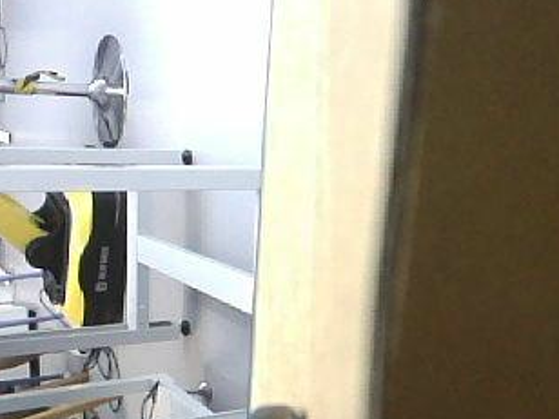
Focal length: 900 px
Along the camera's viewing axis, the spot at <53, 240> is 2.73 m out.
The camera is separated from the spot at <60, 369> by 2.89 m.
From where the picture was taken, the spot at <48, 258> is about 2.72 m away.
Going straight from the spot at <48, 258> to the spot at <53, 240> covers 0.06 m.
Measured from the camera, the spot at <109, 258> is 2.51 m away.
